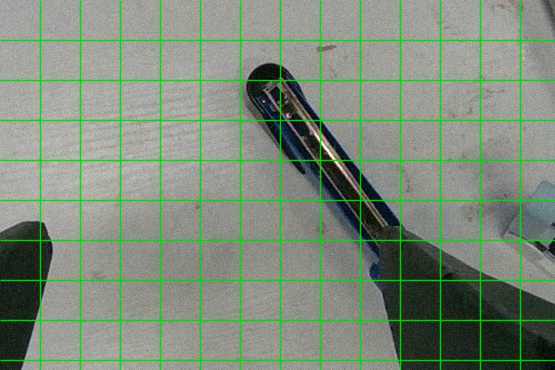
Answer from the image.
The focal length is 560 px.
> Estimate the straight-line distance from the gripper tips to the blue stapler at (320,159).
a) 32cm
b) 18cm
b)
